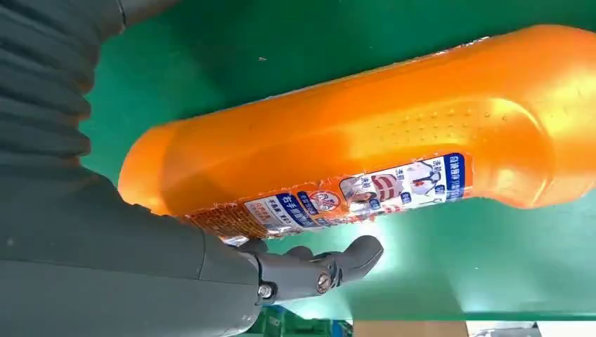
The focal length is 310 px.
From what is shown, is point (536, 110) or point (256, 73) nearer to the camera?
point (536, 110)

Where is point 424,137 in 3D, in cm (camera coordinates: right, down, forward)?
(5.3, -1.4, 12.8)

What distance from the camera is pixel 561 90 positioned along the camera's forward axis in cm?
11.1

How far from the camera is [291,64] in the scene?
158 mm

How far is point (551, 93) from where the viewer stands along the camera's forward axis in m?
0.112

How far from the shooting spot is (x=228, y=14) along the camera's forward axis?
0.140m

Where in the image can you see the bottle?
(393, 133)

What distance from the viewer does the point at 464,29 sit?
138mm

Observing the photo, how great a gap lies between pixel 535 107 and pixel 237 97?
0.142 m

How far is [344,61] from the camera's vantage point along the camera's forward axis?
0.507 ft

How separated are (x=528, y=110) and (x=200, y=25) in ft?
0.474

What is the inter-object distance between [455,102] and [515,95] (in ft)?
0.068

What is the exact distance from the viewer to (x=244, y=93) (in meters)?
0.176

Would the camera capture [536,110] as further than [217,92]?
No

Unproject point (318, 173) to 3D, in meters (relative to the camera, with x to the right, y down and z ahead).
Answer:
(0.009, 0.001, 0.141)

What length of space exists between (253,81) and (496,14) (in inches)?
4.70

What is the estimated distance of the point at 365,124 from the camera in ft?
0.433
